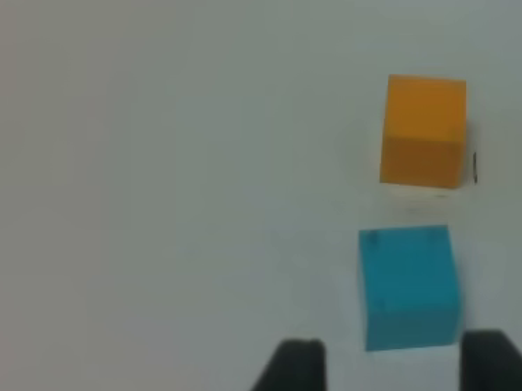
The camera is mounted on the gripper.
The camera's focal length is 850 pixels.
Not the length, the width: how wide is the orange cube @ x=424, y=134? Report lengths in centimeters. 3.9 centimeters
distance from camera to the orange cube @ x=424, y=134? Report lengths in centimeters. 40.3 centimeters
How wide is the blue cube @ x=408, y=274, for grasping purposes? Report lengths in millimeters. 40 millimeters
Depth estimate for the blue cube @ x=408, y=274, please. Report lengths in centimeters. 36.0 centimeters
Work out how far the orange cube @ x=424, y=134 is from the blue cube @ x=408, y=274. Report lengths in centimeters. 7.5 centimeters
